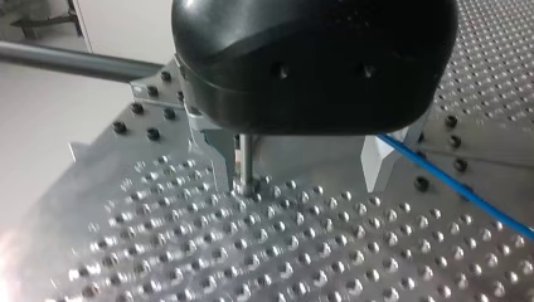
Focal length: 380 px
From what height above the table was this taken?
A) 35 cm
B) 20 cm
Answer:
B
